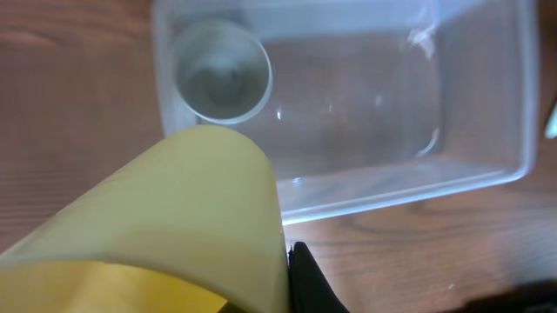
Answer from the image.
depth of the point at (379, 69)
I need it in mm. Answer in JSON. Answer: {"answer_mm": 329}
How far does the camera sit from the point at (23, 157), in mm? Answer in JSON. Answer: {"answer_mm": 278}
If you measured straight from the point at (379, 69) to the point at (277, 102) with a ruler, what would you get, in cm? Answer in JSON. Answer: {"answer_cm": 12.7}
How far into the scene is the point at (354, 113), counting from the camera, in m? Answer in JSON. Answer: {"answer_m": 0.329}
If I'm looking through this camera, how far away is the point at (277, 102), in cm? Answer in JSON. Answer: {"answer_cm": 31.3}
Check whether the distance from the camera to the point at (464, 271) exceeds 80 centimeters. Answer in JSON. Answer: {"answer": false}
